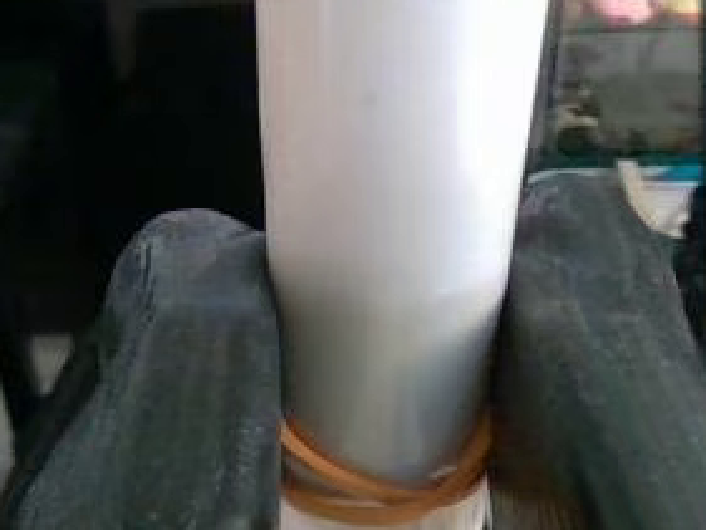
Estimate the distance between the camera and the point at (x=252, y=350). -> 7.8 cm
Estimate the true distance between the point at (x=252, y=350) and the point at (x=579, y=259). -> 2.8 cm
Guess how far the point at (x=571, y=483) is from the lens. -> 6.9 cm
dist the point at (x=486, y=433) to the point at (x=347, y=139)? -> 3.4 cm
As seen in the photo, which lies farther from the camera: the point at (x=486, y=433) or the point at (x=307, y=96)? -> the point at (x=486, y=433)
From the point at (x=571, y=483), how far is the point at (x=337, y=355)? -> 2.3 cm
From this vantage point, how far off is the point at (x=337, y=355)? -> 8.5 cm
What depth would a depth sensor at the camera report for the point at (x=579, y=259)? -> 8.6 cm
